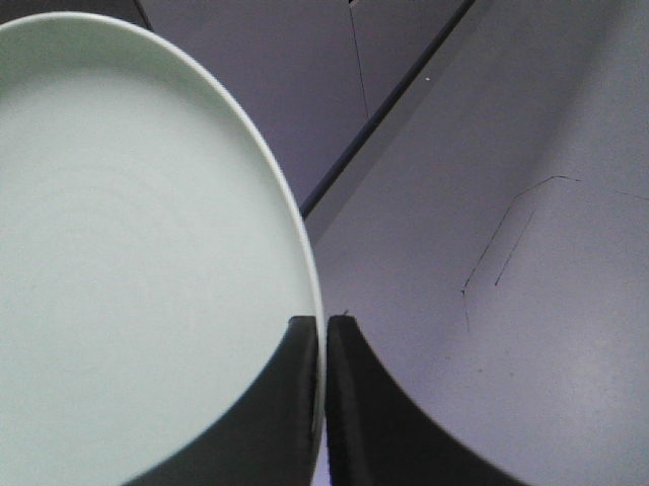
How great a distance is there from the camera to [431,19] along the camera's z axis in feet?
5.708

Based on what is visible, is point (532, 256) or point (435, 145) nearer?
point (532, 256)

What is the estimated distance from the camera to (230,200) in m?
0.165

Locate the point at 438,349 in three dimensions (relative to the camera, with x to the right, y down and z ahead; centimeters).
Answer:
(25.9, 28.2, 114.0)

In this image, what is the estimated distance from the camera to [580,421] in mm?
995

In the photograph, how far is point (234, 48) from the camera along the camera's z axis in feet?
3.297

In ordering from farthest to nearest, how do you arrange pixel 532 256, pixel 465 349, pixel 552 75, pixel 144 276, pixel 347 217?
pixel 552 75 > pixel 347 217 > pixel 532 256 > pixel 465 349 > pixel 144 276

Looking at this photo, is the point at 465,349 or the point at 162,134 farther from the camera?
the point at 465,349

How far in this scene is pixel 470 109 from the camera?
1.685m

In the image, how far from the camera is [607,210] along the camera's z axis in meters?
1.314

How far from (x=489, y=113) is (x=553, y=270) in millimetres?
642

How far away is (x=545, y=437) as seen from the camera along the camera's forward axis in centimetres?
98.9

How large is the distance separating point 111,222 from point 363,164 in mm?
1455

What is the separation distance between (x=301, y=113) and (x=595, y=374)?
877mm

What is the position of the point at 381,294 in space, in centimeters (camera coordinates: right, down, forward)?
(14.6, 17.4, 126.8)

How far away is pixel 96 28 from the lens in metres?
0.167

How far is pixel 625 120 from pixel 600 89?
16.9 cm
